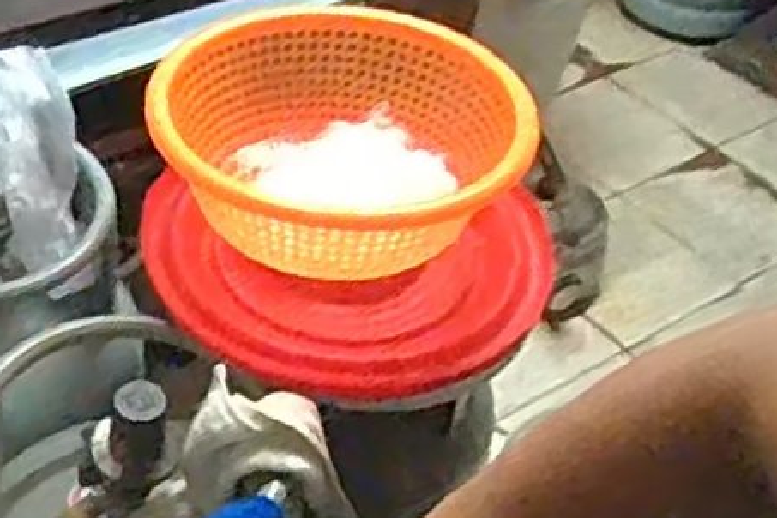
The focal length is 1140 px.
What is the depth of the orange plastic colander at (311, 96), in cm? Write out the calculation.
Endpoints: (149, 138), (541, 138)
True size ≈ 35.2 cm
Size in the image = 541 − 149 = 392 px
Depth = focal length × true size ÷ size in the image = 1140 × 35.2 ÷ 392 = 102.4 cm
